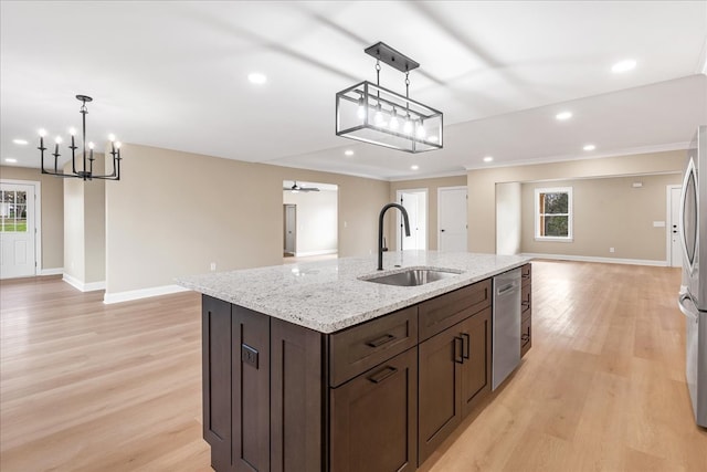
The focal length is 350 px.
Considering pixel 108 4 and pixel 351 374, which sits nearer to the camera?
pixel 351 374

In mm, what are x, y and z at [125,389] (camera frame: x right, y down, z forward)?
(-1623, 1093, 2479)

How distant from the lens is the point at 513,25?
6.75ft

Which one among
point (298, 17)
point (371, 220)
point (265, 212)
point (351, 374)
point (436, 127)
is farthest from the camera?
point (371, 220)

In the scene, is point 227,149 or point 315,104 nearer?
point 315,104

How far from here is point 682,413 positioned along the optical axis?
2145 millimetres

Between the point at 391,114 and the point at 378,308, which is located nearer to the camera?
the point at 378,308

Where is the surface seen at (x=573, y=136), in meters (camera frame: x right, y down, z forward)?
(3.10, -1.40, 4.91)

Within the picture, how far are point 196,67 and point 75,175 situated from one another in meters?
2.00

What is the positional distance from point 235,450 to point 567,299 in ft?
16.7

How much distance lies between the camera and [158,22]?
2045mm

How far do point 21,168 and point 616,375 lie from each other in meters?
10.4

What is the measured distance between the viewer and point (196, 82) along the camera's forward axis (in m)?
2.89

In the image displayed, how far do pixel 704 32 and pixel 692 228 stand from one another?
1.19 meters

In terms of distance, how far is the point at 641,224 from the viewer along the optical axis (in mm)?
8406

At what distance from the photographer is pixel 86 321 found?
4.15 meters

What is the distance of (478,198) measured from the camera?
293 inches

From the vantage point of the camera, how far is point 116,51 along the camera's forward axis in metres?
2.37

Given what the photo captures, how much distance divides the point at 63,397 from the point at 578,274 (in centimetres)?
815

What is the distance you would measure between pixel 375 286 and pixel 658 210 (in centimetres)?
965

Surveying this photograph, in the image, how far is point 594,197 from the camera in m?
8.99

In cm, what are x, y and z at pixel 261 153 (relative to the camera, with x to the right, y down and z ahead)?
(-155, -139, 584)

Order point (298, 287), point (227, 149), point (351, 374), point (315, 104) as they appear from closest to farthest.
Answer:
point (351, 374) → point (298, 287) → point (315, 104) → point (227, 149)
